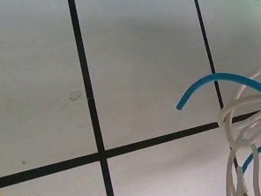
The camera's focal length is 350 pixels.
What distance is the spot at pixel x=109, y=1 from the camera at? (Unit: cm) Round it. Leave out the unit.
19
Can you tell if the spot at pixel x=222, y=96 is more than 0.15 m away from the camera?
Yes.
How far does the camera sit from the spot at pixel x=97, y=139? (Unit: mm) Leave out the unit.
170
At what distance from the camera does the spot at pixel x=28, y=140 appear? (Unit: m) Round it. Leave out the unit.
0.15
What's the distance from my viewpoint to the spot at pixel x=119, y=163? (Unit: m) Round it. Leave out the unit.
0.17
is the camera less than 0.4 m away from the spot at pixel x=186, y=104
Yes.
